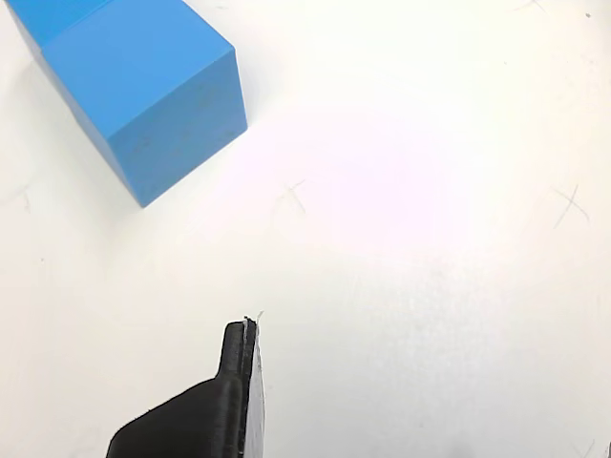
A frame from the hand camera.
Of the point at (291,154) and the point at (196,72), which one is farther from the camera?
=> point at (291,154)
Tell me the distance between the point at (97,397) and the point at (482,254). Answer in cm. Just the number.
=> 14.6
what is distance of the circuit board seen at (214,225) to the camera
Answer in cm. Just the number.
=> Not in this picture
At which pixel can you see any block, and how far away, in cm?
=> (144,86), 19.6 cm
